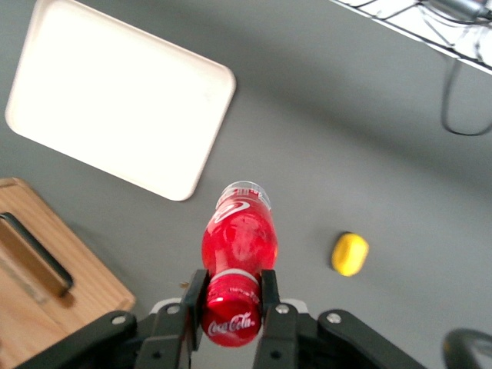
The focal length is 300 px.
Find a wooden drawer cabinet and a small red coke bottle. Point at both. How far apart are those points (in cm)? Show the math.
Wooden drawer cabinet: pixel (34, 260), depth ≈ 47.8 cm
Small red coke bottle: pixel (238, 238), depth ≈ 16.0 cm
Difference in the image plane ≈ 35.7 cm
Depth difference = 47.8 − 16.0 = 31.8 cm
Straight-line distance = √(difference in the image plane² + depth difference²) = √(35.7² + 31.8²) = 47.8 cm
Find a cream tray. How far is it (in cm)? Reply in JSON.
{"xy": [115, 115], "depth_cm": 55.6}
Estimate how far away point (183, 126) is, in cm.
55.5
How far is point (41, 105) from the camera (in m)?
0.56
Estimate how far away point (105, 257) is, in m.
0.60
